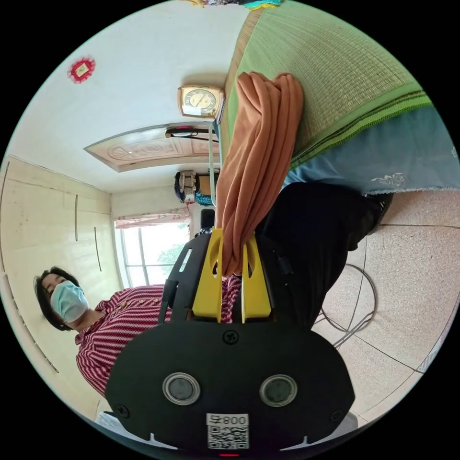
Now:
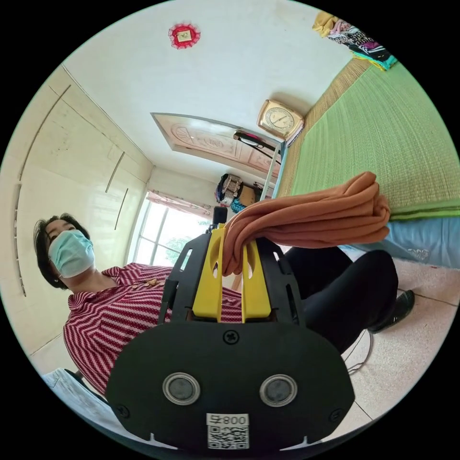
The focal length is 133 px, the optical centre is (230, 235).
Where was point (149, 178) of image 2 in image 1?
[111, 208]
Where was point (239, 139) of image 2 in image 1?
[172, 135]
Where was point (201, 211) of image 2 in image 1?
[171, 217]
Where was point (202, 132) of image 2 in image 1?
[136, 143]
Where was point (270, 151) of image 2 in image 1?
[205, 134]
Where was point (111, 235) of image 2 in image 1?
[100, 278]
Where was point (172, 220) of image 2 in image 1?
[149, 237]
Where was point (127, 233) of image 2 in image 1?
[114, 268]
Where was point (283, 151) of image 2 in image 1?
[217, 129]
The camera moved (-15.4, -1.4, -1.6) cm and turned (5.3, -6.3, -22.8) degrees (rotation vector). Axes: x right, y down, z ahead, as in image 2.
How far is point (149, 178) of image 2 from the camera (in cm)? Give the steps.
Same point in image 1: (111, 208)
Lens distortion: too large to triangulate
Depth ≈ 289.1 cm
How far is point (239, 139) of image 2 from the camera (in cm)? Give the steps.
Same point in image 1: (172, 135)
Lens distortion: too large to triangulate
Depth ≈ 124.0 cm
